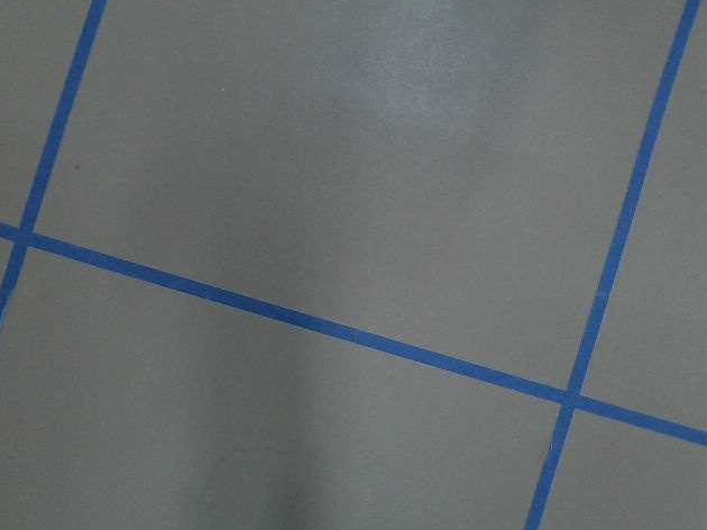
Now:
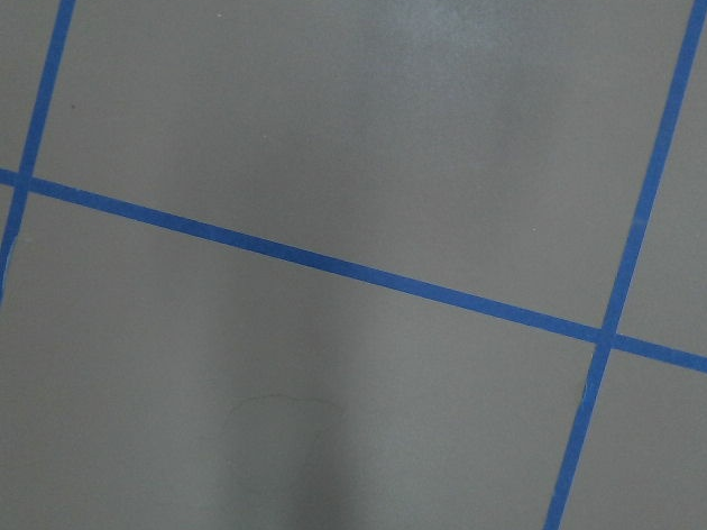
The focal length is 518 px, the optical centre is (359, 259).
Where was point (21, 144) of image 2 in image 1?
[23, 200]
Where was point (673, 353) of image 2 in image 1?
[630, 414]
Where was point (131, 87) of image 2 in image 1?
[135, 151]
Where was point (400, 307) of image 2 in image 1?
[383, 366]
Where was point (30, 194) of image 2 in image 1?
[30, 249]
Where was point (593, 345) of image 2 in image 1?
[558, 405]
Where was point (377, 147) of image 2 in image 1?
[366, 217]
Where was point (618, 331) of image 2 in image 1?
[582, 393]
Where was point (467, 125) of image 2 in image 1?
[449, 200]
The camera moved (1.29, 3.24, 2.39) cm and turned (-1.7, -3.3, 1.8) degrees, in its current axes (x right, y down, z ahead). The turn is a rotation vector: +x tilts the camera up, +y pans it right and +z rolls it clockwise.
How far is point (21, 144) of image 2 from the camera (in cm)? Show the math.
Same point in image 1: (23, 200)
Lens distortion: small
Corrected for the turn = (23, 200) rotated by (1.7, 3.3, -1.8) degrees = (61, 197)
Shift in y = 197 − 144 = 53 px
Pixels from centre = 197 − 259 = -62 px
Depth = (focal length × move down − pixels from centre × move ahead) / shift = (518 × 3.24 − (-62) × 2.39) / 53 = (1678.32 − (-148.18)) / 53 = 1826.5 / 53 = 34.5 cm
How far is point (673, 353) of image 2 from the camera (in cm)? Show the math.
Same point in image 1: (630, 414)
Lens distortion: small
Corrected for the turn = (630, 414) rotated by (1.7, 3.3, -1.8) degrees = (671, 393)
Shift in y = 393 − 353 = 40 px
Pixels from centre = 393 − 259 = 134 px
Depth = (focal length × move down − pixels from centre × move ahead) / shift = (518 × 3.24 − 134 × 2.39) / 40 = (1678.32 − 320.26) / 40 = 1358.06 / 40 = 34.0 cm
